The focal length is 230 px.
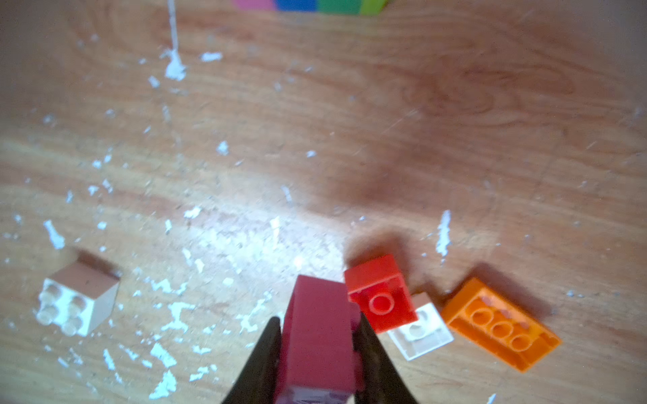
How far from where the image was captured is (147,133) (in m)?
0.13

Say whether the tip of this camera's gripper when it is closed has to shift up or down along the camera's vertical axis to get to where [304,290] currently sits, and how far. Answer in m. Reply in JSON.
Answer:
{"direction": "up", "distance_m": 0.020}

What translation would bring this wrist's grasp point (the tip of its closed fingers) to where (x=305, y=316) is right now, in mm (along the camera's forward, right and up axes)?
(-21, -4, 14)

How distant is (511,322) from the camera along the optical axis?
0.459ft

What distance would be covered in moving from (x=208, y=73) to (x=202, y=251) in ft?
0.33

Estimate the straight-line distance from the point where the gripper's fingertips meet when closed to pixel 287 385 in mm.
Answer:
35

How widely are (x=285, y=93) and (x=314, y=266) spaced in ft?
0.33

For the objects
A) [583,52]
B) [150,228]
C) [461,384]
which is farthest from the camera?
[461,384]

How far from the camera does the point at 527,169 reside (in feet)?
0.41

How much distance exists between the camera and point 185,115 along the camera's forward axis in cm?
12.7

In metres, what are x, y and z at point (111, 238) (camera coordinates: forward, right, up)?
(0.153, -0.139, -0.027)

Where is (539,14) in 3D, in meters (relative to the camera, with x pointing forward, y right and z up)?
(0.105, 0.104, 0.079)

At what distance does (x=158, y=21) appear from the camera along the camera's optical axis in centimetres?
11.5

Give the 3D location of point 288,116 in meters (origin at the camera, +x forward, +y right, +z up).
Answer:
(0.124, -0.015, 0.041)

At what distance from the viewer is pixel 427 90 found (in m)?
0.12

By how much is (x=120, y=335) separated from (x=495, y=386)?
29.0 centimetres

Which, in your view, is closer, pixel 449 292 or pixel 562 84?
pixel 562 84

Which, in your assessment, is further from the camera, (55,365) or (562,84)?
(55,365)

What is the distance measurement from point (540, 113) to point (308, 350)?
0.15m

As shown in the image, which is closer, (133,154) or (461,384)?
(133,154)

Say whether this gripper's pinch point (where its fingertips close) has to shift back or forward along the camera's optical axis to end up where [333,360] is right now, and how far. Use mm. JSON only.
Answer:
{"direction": "back", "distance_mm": 27}

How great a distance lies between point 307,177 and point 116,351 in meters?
0.21

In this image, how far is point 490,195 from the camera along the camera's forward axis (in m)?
0.13

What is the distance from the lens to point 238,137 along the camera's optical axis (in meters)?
0.13

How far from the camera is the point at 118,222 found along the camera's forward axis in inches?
5.85

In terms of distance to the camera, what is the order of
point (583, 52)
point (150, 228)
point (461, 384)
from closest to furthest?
point (583, 52), point (150, 228), point (461, 384)

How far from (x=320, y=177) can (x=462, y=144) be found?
79 mm
